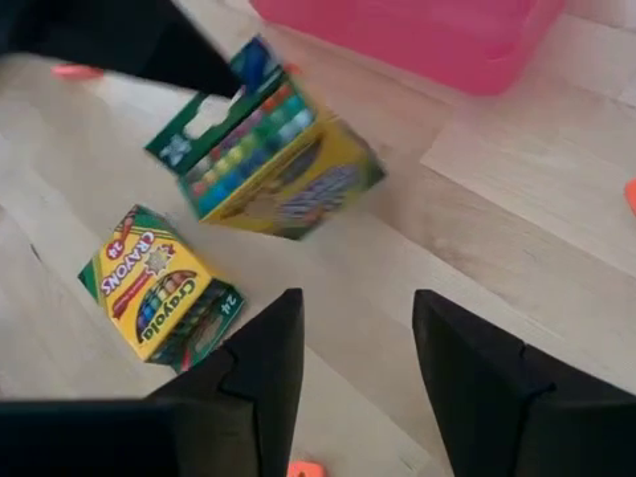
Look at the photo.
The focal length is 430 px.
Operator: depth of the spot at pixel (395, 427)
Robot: 241 mm or so.
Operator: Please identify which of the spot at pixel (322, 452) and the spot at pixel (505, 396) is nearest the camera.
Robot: The spot at pixel (505, 396) is closest.
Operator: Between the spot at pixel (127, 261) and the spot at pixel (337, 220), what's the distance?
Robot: About 152 mm.
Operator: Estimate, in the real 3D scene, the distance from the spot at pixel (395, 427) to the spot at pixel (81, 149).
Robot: It's about 370 mm.
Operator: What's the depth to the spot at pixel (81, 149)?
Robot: The camera is 410 mm from the spot at pixel (81, 149).
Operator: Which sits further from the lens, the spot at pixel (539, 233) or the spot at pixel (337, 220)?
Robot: I'd go with the spot at pixel (337, 220).
